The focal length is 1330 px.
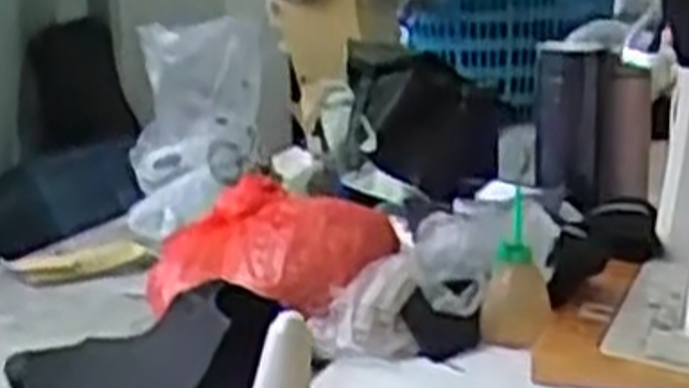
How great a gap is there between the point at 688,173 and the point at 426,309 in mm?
272

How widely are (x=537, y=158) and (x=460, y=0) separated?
706 mm

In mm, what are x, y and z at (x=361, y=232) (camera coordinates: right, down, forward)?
(17, 38, 1300)

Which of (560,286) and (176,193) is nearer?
(560,286)

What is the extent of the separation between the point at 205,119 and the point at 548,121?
48.3cm

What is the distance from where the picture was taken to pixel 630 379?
3.596ft

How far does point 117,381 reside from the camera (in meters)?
1.142

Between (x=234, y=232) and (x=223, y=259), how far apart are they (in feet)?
0.141

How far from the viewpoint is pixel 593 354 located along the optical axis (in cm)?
111.1

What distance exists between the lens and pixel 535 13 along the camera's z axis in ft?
8.554

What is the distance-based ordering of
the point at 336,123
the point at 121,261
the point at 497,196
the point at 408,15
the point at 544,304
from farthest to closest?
the point at 408,15
the point at 336,123
the point at 121,261
the point at 497,196
the point at 544,304

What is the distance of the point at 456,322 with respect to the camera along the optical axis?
121.5 centimetres

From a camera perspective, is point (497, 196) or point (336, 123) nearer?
point (497, 196)

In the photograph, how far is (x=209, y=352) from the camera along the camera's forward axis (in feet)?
3.590

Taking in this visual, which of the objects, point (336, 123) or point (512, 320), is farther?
point (336, 123)

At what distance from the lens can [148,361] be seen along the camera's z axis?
1151 millimetres

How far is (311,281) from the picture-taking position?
4.225ft

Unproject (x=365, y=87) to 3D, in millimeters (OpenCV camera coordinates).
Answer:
(29, -151, 1873)

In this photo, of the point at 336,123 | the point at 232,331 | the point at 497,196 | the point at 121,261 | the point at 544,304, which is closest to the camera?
the point at 232,331

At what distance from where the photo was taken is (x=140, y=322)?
1395mm

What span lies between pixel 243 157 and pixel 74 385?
2.478ft

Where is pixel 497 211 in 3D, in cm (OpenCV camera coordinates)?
(15.5, 1.7, 134.3)

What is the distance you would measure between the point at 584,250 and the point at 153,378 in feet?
1.563
